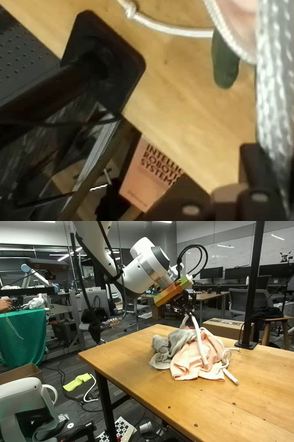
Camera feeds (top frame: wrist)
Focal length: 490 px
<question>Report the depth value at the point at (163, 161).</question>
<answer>About 104.4 cm</answer>
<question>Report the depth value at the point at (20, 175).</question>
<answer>About 173.2 cm</answer>
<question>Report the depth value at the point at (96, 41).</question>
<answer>About 43.4 cm</answer>
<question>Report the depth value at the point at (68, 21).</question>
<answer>About 46.1 cm</answer>
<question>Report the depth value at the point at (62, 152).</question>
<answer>About 199.0 cm</answer>
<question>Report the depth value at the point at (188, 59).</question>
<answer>About 39.3 cm</answer>
